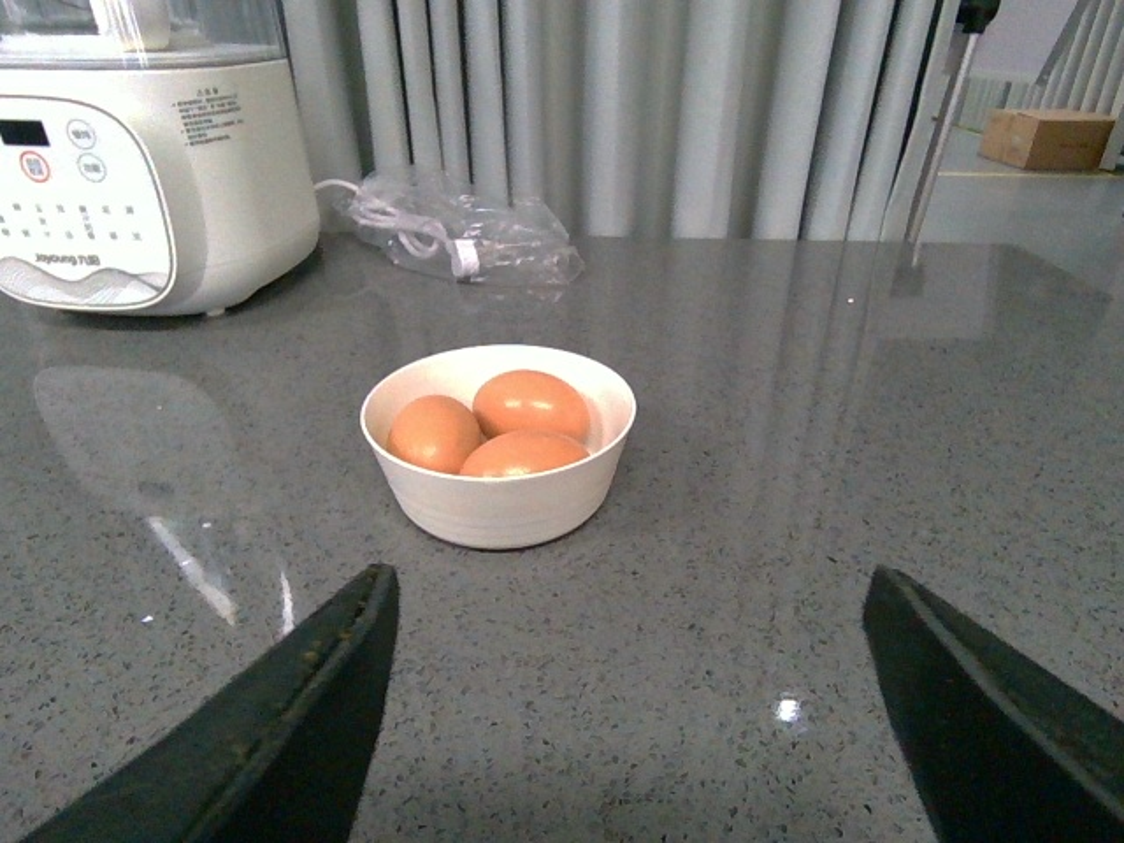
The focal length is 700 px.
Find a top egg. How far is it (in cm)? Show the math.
Pixel: (524, 399)
Endpoints: (473, 401), (587, 407)
Size in the image = √((587 − 473)² + (407 − 401)²) = 114 px
True size ≈ 5.4 cm
Depth = focal length × true size / size in the image = 700 × 5.4 / 114 = 33.2 cm
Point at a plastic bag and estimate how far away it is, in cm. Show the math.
Pixel: (443, 232)
Endpoints: (450, 277), (473, 196)
Size in the image = √((473 − 450)² + (277 − 196)²) = 84 px
True size ≈ 7.0 cm
Depth = focal length × true size / size in the image = 700 × 7.0 / 84 = 58.3 cm
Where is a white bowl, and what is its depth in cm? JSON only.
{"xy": [494, 513], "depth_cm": 26.9}
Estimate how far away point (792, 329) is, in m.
0.500
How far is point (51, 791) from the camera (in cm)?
20.2
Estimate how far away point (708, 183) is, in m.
0.679
